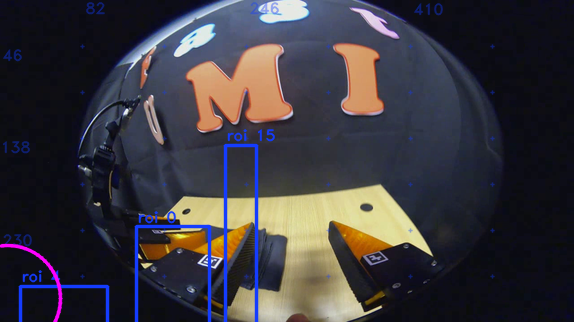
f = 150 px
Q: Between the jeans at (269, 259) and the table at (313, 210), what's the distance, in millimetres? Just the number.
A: 253
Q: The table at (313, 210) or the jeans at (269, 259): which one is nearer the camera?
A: jeans
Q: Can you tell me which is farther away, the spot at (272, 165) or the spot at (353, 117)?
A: spot at (272, 165)
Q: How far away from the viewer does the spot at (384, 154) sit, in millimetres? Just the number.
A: 473
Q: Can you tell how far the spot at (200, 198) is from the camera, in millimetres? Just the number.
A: 652
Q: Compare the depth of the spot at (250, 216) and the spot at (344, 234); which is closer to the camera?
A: spot at (344, 234)
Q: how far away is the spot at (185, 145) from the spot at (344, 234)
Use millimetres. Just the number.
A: 631
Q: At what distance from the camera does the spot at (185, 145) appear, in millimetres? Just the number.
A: 488
